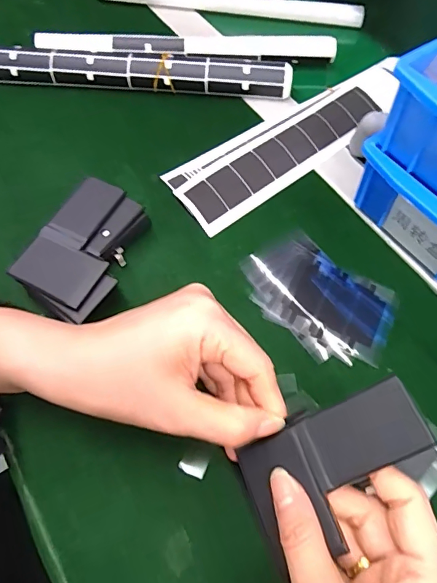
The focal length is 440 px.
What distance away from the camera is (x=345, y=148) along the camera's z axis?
38.4 centimetres

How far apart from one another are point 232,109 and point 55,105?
0.17 meters

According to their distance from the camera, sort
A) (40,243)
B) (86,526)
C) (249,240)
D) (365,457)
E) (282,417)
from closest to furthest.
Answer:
1. (365,457)
2. (282,417)
3. (86,526)
4. (40,243)
5. (249,240)

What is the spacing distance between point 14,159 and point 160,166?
0.431ft

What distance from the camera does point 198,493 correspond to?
0.26 metres

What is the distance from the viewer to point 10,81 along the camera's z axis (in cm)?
42.3

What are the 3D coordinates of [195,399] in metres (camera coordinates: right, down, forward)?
(-0.010, 0.051, 0.215)

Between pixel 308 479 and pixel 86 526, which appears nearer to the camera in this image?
pixel 308 479

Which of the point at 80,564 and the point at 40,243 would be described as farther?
the point at 40,243

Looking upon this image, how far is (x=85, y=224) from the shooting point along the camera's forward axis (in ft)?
1.03

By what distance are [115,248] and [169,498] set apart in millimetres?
167

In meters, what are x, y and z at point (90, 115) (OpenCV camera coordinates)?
(-0.119, -0.166, 0.411)

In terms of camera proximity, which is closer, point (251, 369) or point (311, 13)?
point (251, 369)

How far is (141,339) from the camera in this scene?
0.22 metres

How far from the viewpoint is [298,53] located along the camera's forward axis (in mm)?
424

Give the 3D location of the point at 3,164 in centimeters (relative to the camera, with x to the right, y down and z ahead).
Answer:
(-18.5, -11.2, 38.7)

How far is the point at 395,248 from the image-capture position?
0.34 metres

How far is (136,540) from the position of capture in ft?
0.84

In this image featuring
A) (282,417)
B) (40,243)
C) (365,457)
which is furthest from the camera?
(40,243)

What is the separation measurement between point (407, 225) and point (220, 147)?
0.17 meters

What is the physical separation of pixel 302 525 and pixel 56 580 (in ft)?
0.47

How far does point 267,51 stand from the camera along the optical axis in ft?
1.39

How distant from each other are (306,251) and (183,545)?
209 mm
